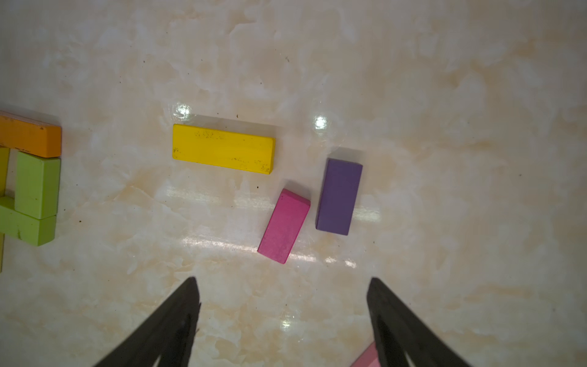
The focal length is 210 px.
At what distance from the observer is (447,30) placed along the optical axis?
0.555 ft

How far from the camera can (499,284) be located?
196 mm

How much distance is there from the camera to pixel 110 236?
0.734 ft

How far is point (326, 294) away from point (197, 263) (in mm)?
140

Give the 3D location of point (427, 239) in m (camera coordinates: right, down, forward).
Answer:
(0.134, 0.055, 0.195)

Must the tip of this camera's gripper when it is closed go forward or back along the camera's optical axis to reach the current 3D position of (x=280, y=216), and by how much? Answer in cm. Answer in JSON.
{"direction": "forward", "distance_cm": 9.3}

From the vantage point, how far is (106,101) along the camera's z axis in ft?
0.66

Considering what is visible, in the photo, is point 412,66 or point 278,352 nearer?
point 412,66

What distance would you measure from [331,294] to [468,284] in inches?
5.21

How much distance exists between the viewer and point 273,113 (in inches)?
7.52

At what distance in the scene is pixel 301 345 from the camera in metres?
0.22

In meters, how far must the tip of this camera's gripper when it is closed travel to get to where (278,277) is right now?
0.13

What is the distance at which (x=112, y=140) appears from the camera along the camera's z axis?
207 mm

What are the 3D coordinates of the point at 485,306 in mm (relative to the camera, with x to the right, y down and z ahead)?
(194, 118, 201)

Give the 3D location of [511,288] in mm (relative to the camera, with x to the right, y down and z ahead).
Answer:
(214, 99, 196)

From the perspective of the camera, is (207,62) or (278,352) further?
(278,352)

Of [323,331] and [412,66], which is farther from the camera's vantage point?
[323,331]

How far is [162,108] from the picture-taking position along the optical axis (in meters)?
0.20

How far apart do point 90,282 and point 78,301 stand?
0.101 feet

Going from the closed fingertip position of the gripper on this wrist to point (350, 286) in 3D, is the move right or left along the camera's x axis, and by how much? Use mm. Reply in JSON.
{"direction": "right", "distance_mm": 64}

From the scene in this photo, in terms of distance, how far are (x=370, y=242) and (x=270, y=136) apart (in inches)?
5.37

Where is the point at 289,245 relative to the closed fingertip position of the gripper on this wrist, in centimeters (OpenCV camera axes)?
(0.1, 0.9, 9.7)

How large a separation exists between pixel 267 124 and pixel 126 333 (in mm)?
282

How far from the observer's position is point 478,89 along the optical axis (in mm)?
174

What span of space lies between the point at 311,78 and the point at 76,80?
231 millimetres
